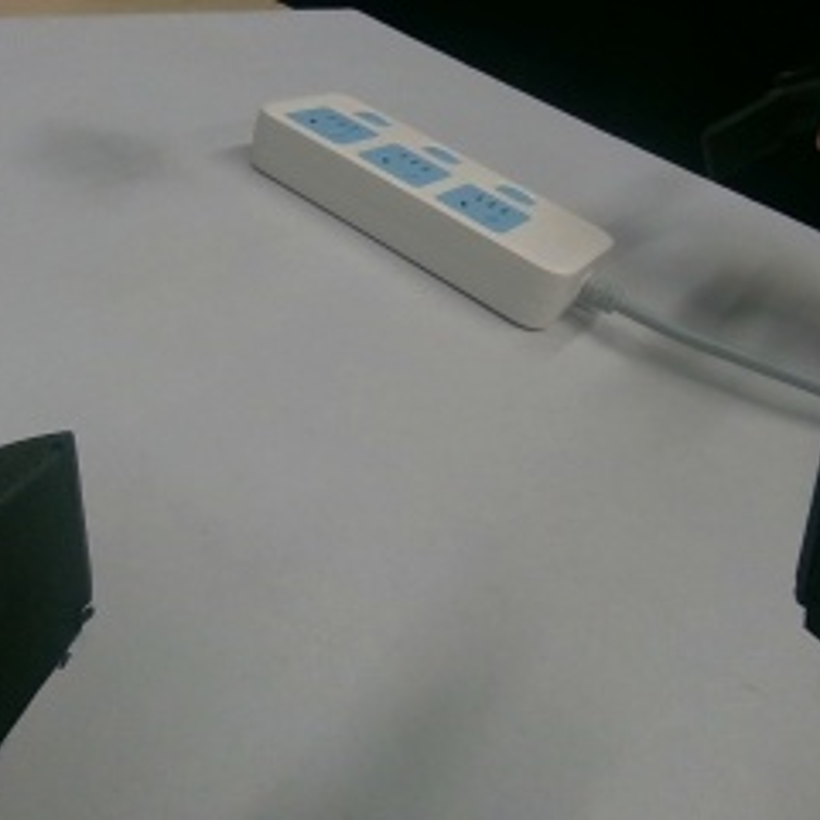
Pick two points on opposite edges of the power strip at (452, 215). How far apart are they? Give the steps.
Physical size ≈ 16.6 cm
Endpoints: (263, 107), (580, 289)
Apparent size = sqrt((580 - 263)^2 + (289 - 107)^2) = 366 px
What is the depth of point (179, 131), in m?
0.360
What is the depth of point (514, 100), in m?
0.554
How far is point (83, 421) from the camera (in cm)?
20.6
